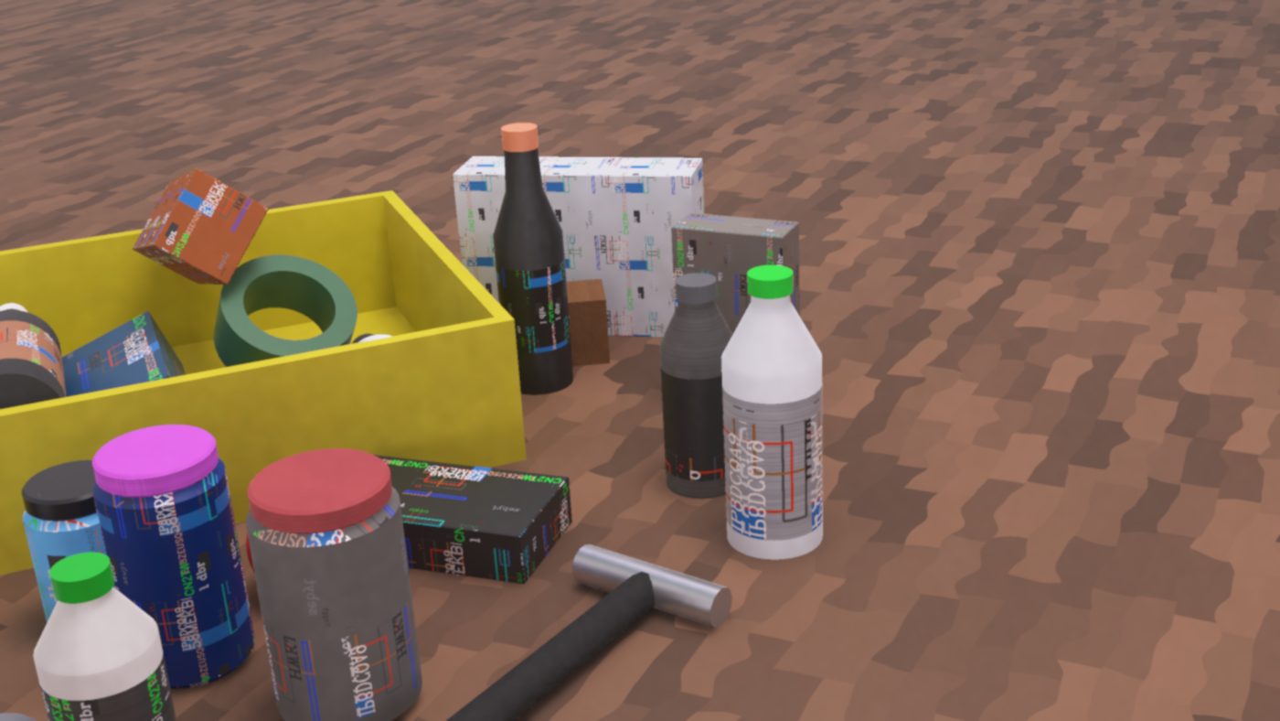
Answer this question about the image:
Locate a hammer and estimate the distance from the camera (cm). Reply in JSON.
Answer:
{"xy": [598, 627], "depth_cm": 95.3}

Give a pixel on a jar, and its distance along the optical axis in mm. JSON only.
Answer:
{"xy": [176, 546], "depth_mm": 911}

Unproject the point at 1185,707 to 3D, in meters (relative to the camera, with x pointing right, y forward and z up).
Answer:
(0.314, 0.884, -0.200)

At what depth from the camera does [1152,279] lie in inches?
60.06

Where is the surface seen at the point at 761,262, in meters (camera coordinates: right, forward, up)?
(0.096, 1.219, 0.078)

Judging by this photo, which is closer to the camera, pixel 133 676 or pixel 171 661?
pixel 133 676

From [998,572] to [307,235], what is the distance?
77.6 centimetres

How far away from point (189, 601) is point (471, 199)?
59.8cm

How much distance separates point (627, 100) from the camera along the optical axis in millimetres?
2349

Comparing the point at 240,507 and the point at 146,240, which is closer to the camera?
the point at 240,507

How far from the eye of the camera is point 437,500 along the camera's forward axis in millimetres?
1084

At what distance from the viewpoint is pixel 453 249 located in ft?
5.654

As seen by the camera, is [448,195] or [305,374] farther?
[448,195]

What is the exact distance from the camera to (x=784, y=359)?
100.9 cm

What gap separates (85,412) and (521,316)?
37.9cm

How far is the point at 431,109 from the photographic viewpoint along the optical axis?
2.358 m

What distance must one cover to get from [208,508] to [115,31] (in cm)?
247.8

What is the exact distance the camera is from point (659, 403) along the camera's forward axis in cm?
131.1

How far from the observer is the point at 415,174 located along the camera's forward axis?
2.020 meters
